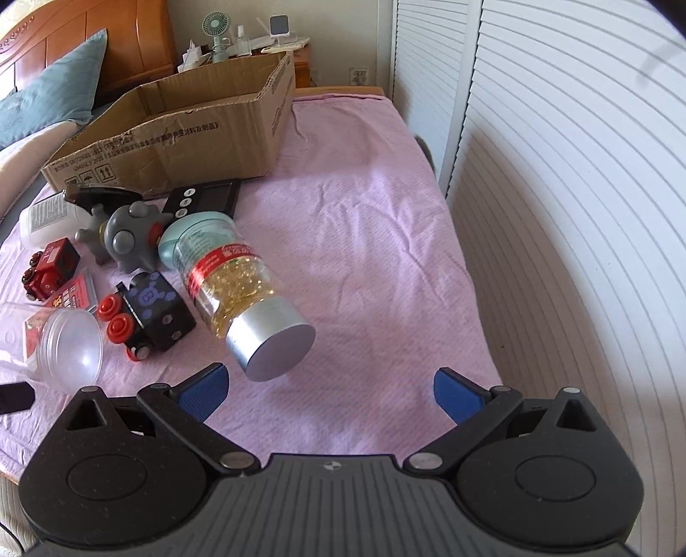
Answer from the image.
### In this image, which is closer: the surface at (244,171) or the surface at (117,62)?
surface at (244,171)

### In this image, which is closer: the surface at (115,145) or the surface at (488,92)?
surface at (115,145)

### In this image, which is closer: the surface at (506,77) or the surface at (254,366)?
surface at (254,366)

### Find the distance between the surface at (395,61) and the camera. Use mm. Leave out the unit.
1012

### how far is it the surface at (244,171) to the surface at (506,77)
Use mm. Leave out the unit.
407

